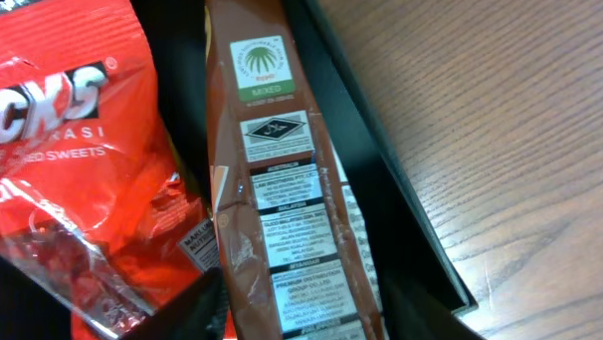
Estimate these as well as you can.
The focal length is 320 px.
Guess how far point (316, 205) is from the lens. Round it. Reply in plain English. Point (316, 205) has a depth from the camera of 8 cm.
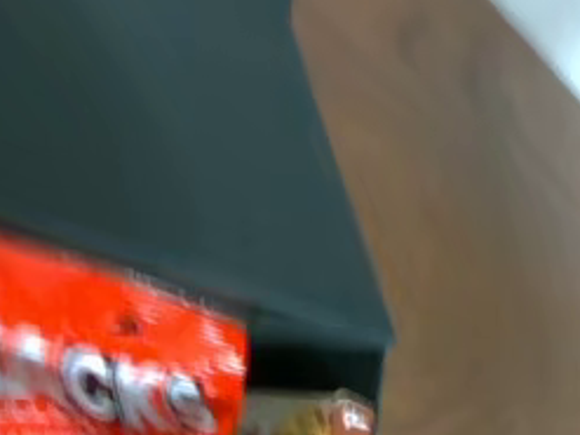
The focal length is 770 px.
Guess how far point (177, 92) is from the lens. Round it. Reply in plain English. Point (177, 92) has a depth from the camera of 26 cm.
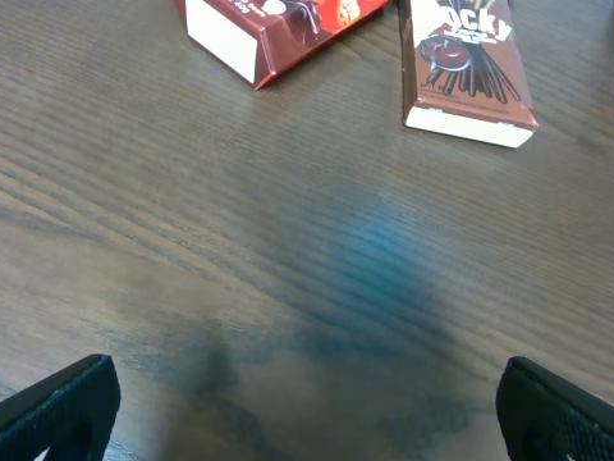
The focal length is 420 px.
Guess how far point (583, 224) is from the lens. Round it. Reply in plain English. Point (583, 224) has a depth from the camera of 25 cm.
